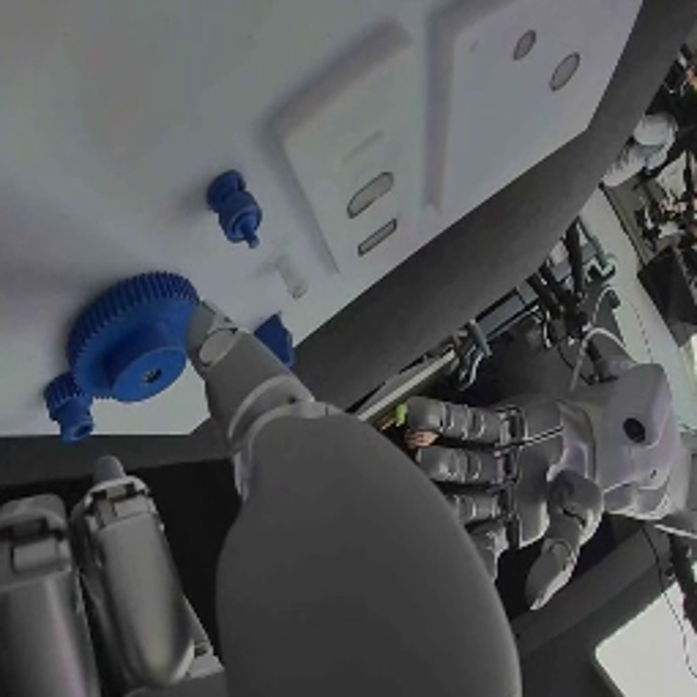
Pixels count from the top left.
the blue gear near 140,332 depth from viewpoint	5 inches
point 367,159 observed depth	6 inches
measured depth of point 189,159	4 inches
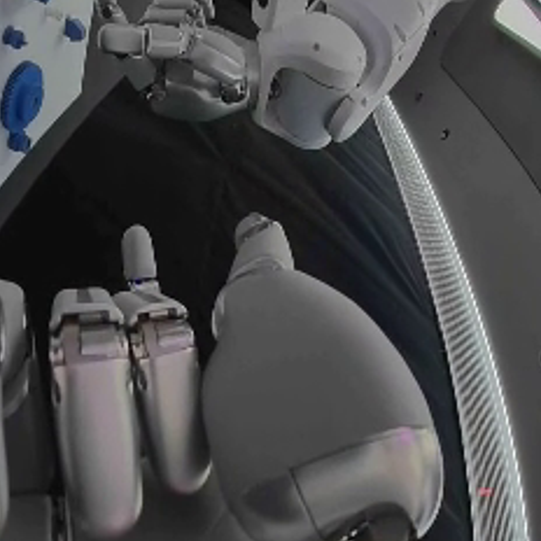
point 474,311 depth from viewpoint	54 inches
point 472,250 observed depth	60 inches
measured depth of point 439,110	82 inches
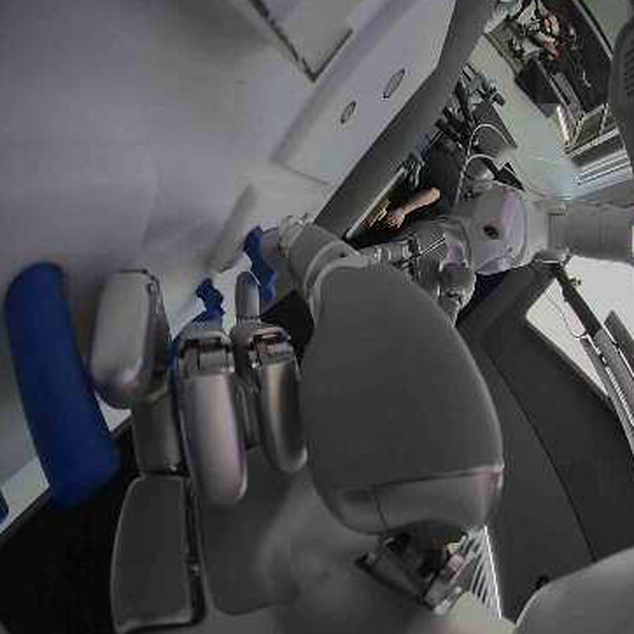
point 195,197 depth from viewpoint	3 inches
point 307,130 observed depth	4 inches
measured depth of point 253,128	3 inches
